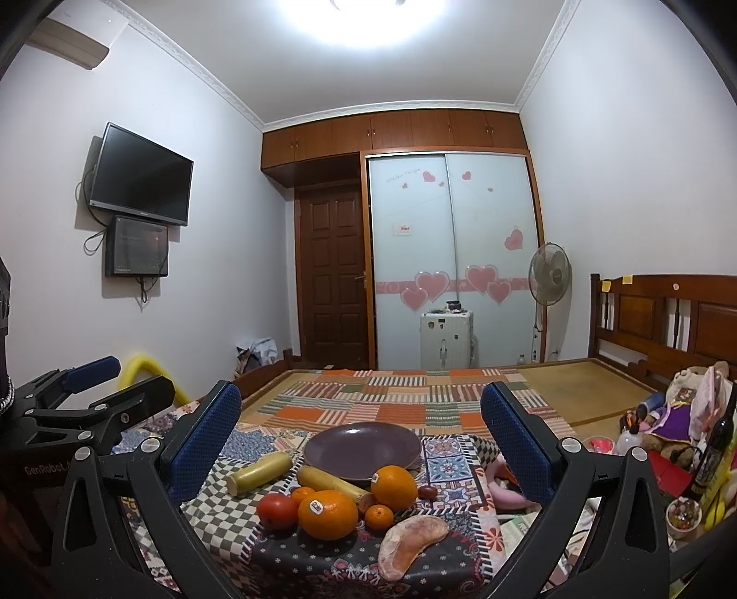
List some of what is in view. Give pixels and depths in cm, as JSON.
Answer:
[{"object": "short yellow-green cane-like stick", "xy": [260, 472], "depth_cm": 35.0}, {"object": "red round tomato-like fruit", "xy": [277, 510], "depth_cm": 25.3}, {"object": "large stickered orange", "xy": [328, 514], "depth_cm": 23.6}, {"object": "pale peeled pomelo segment", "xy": [410, 544], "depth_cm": 21.8}]

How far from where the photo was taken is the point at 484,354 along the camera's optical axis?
7.302 ft

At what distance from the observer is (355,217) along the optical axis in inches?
117.67

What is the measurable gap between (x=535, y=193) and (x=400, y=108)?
57.29 inches

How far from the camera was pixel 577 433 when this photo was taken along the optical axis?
64.2 centimetres

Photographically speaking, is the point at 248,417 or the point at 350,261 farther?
the point at 350,261

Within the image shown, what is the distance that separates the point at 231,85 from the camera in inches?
65.17

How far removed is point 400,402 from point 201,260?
5.127ft

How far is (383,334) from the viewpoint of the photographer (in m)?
2.421

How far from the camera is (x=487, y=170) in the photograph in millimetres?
2122

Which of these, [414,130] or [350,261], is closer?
[414,130]

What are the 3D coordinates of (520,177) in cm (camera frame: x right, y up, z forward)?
(142.6, 114.0, 206.0)

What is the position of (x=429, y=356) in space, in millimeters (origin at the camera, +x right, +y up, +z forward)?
(502, -367, 1987)

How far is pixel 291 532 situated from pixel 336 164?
9.261ft

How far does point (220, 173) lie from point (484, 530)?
7.970 feet

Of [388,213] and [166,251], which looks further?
[388,213]

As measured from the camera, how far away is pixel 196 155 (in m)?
1.555

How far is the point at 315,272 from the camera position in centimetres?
312.2
